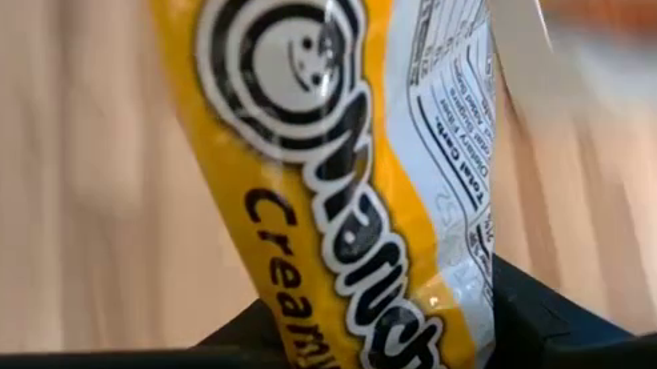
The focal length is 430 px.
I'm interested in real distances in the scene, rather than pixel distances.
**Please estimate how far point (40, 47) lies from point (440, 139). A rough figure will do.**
28 cm

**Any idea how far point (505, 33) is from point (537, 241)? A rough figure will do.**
13 cm

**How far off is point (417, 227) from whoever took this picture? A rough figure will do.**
6 cm

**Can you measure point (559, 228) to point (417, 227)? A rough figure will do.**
24 cm

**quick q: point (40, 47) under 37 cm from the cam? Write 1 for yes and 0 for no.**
1

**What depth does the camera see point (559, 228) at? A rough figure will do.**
26 cm

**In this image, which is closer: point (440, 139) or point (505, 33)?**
Point (440, 139)

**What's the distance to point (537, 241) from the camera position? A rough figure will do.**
26 cm

